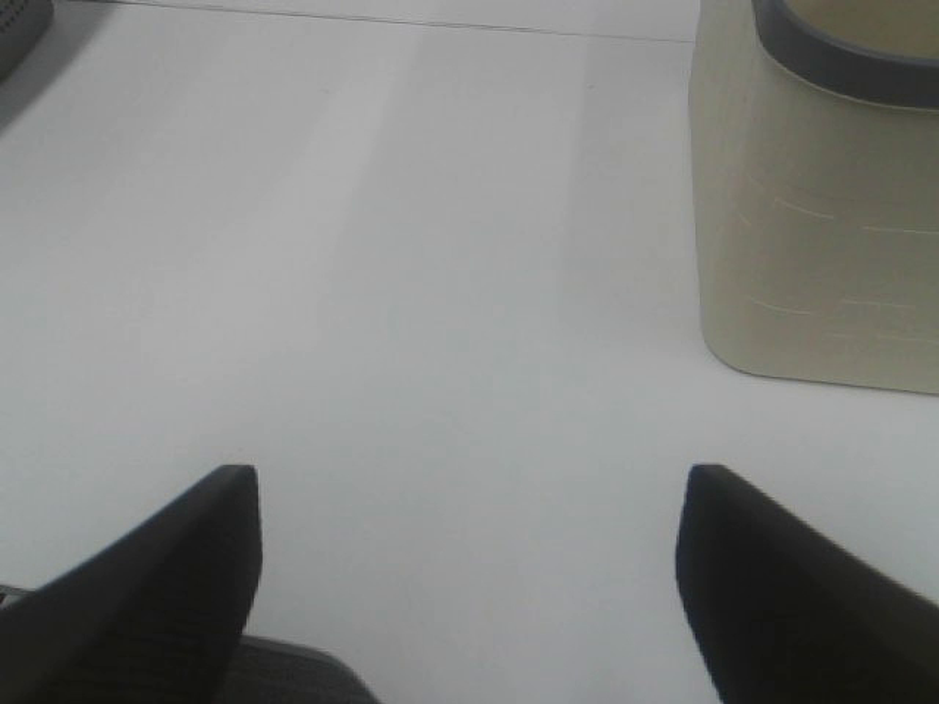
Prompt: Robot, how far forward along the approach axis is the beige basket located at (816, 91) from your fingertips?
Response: 19 cm more.

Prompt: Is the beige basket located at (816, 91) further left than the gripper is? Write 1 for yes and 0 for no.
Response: 0

